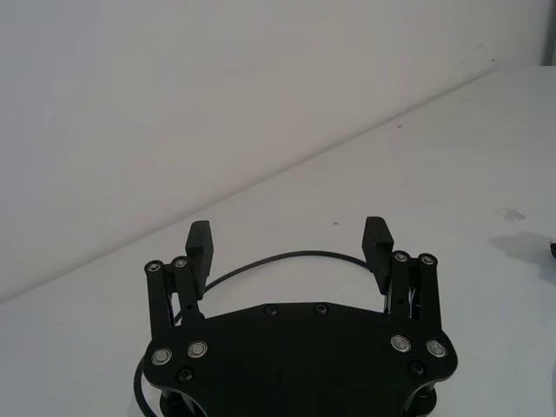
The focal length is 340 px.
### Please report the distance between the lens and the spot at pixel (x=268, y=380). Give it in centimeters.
8.8

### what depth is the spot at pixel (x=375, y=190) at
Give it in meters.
0.466

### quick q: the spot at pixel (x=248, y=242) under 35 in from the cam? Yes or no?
yes

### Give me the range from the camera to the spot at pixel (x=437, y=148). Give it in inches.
22.2

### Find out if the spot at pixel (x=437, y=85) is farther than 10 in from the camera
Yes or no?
yes

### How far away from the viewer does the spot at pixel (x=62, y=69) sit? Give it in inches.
12.7

